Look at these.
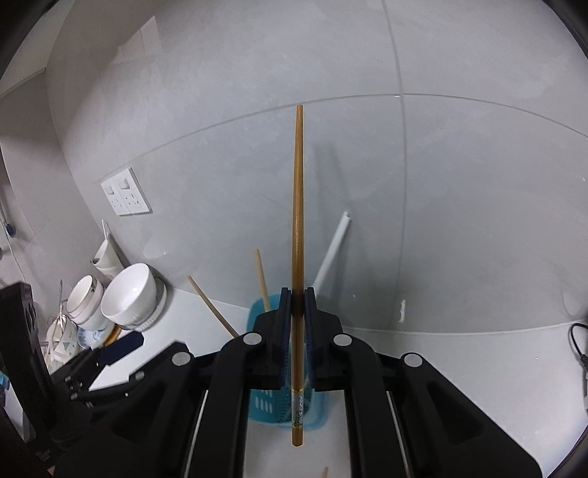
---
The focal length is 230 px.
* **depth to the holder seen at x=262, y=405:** 22.2 centimeters
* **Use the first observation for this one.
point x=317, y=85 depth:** 14.8 centimeters
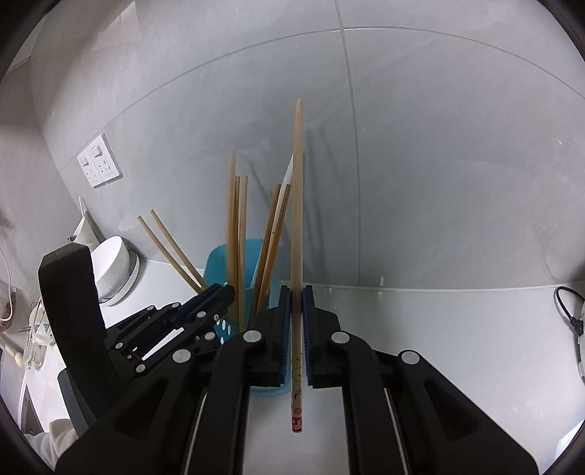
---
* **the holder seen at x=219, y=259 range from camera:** 26.8 centimeters
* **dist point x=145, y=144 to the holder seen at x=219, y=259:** 19.8 centimeters
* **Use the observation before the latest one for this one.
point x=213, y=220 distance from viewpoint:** 29.4 centimeters
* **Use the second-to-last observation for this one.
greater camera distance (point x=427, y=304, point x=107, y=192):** Point x=107, y=192
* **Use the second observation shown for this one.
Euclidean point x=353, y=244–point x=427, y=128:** 16.6 centimeters
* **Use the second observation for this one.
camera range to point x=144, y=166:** 27.0 centimeters
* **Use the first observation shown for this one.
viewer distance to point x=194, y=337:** 40.1 centimeters
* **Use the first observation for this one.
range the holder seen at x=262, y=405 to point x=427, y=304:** 24.9 centimeters
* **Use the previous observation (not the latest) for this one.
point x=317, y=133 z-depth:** 17.5 centimeters
